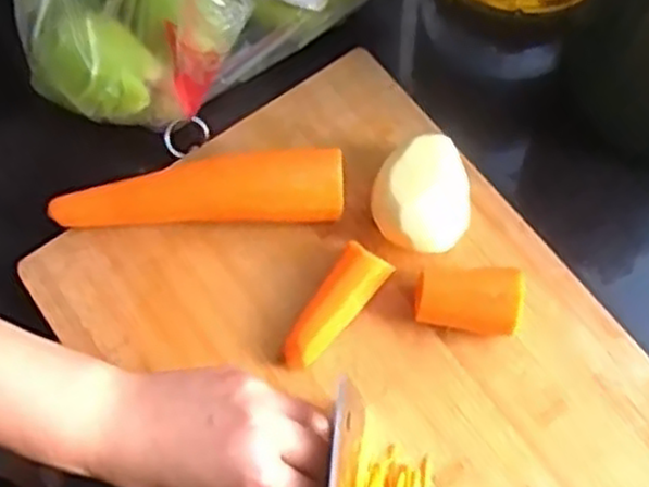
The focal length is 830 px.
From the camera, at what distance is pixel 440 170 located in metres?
0.491

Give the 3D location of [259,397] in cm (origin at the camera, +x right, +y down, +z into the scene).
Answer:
(-3.1, 7.3, 39.4)

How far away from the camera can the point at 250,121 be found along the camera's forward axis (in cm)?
54.4

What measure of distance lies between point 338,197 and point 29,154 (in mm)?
349

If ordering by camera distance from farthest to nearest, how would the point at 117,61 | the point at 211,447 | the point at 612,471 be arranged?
1. the point at 117,61
2. the point at 612,471
3. the point at 211,447

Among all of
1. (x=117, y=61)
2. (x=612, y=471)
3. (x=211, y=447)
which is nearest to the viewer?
(x=211, y=447)

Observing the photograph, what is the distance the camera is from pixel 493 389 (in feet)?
1.562

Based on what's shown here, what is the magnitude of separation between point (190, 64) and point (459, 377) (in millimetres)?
246

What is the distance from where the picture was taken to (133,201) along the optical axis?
0.502 meters

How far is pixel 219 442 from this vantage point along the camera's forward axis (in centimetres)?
38.0

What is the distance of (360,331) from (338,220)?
0.231ft

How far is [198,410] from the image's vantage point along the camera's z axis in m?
0.389

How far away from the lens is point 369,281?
479mm

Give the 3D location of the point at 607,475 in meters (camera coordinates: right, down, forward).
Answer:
(0.158, 0.130, 0.458)

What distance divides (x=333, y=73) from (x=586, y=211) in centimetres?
19.3

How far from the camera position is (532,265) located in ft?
1.649

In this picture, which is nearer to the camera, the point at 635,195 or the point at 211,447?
the point at 211,447

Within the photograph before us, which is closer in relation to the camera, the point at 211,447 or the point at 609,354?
the point at 211,447

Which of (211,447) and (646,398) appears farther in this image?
(646,398)

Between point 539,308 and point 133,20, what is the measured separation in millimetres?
299

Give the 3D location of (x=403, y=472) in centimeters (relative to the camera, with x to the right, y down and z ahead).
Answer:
(4.4, 12.6, 45.6)

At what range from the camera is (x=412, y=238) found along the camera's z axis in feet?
1.575

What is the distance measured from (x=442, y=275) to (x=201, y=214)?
147mm
